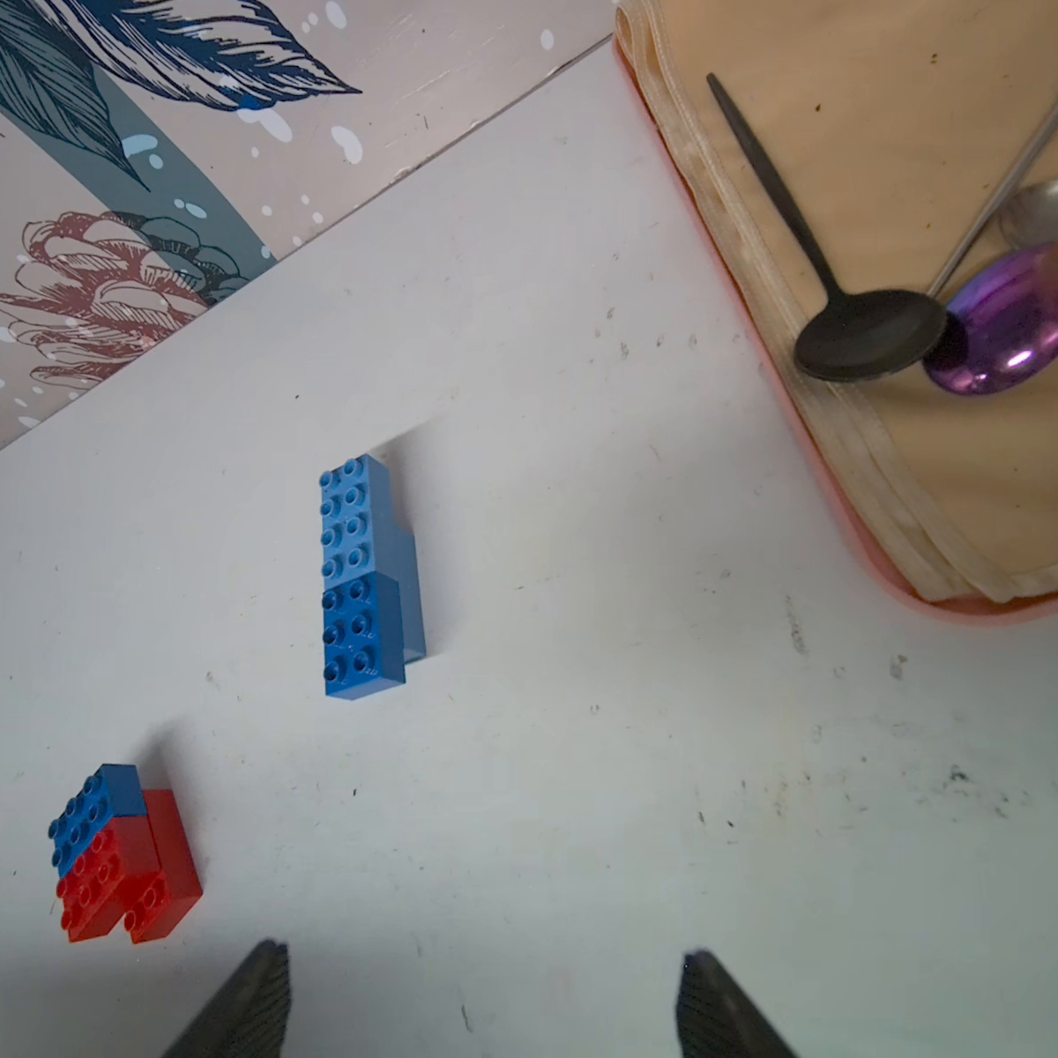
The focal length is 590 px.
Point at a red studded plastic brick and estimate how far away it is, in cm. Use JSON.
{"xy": [108, 875], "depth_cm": 29.5}
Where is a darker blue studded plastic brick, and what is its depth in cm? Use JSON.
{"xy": [108, 799], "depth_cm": 30.8}
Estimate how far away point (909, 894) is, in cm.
18.3
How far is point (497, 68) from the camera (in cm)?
35.2
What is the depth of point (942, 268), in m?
0.207
